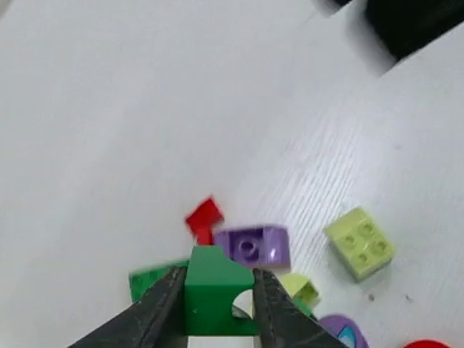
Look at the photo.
In a frame centered on the purple brick at column 252, row 246 with image x pointing right, is the x coordinate of the green lego at column 366, row 250 positive or negative?
positive

If you tore the picture into two strips with a vertical tear separating the purple brick at column 252, row 246 from the green lego at column 366, row 250, which strip would the purple brick at column 252, row 246 be on, the left or right strip?
left

